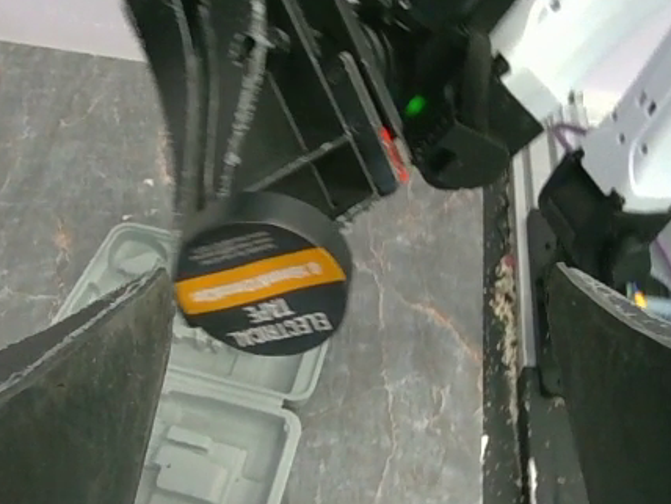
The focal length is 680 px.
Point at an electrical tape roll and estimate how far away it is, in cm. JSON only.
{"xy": [264, 262], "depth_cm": 16.0}
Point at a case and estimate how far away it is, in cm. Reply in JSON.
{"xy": [223, 446], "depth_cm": 45.7}
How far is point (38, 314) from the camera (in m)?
0.53
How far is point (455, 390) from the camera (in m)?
0.52
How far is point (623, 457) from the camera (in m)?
0.11
